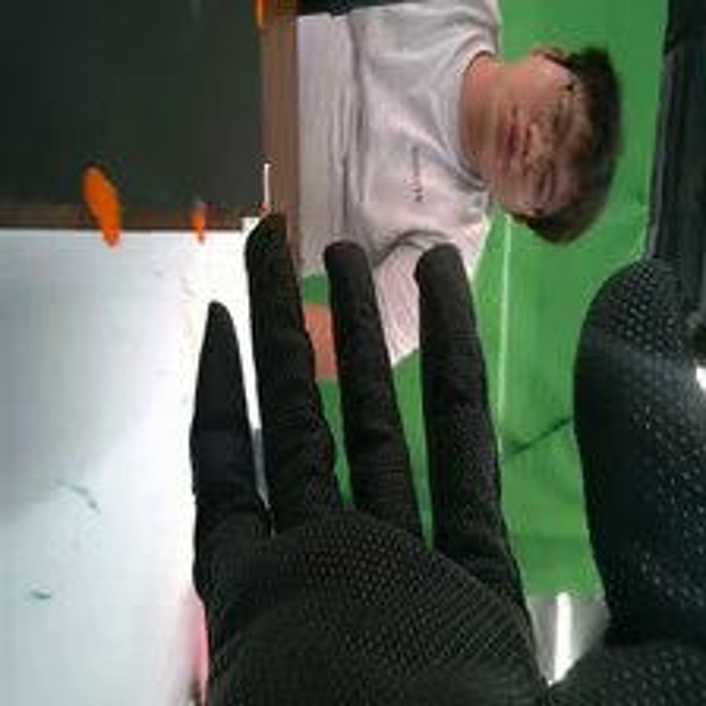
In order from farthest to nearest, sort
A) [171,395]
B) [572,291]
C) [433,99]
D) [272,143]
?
1. [572,291]
2. [433,99]
3. [272,143]
4. [171,395]

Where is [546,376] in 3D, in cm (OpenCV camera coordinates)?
(82.7, 6.4, 153.9)

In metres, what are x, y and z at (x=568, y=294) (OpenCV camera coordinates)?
(0.909, -0.135, 1.515)

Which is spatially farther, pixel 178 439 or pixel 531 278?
pixel 531 278

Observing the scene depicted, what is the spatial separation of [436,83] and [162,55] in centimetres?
52.3

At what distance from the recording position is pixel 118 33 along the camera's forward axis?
18.3 centimetres

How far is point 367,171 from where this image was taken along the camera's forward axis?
0.665 m

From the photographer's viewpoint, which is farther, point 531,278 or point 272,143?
point 531,278

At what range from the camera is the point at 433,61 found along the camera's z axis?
0.632 meters

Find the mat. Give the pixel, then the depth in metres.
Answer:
(127, 102), 0.190 metres

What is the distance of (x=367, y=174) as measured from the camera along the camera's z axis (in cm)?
66.5

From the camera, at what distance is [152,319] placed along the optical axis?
211 mm

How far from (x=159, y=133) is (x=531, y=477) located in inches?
66.65

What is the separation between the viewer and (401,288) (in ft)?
2.233

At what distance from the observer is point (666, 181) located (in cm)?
309.6

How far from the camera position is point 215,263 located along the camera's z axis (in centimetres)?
28.1

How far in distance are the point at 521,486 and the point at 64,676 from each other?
5.603ft

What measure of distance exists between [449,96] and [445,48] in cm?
4.6
